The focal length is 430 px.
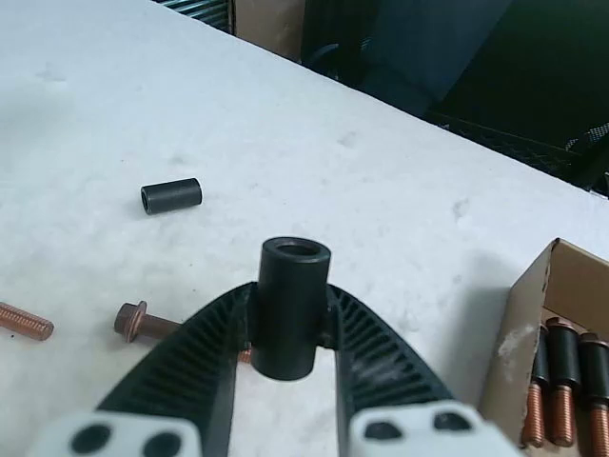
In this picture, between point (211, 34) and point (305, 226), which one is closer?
point (305, 226)

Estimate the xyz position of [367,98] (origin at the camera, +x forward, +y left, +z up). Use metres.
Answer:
(0.438, -0.069, 0.126)

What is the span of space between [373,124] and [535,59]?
16.7 cm

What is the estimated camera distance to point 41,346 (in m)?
0.200

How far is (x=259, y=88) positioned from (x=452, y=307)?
10.41 inches

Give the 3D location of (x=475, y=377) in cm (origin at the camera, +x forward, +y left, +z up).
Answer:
(23.3, -9.4, -8.3)

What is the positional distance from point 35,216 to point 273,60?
29.4cm

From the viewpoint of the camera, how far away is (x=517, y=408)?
176 mm

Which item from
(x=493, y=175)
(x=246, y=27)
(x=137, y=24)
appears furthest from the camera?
(x=246, y=27)

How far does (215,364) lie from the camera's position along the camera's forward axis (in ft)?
0.313

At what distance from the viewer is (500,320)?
266mm

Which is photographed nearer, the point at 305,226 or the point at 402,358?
the point at 402,358

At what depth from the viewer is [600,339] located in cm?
24.9

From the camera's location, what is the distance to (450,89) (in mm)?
432

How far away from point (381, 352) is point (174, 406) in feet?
0.151

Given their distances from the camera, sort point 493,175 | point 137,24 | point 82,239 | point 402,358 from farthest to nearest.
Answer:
point 137,24, point 493,175, point 82,239, point 402,358

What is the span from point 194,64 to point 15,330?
30.0cm

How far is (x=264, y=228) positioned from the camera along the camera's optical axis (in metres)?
0.280

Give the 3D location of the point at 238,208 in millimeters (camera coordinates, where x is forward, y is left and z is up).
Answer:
(290, 41, 10)

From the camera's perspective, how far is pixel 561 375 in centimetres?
22.7

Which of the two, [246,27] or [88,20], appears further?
[246,27]

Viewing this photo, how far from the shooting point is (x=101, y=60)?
1.280 ft

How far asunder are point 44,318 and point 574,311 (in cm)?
30.0
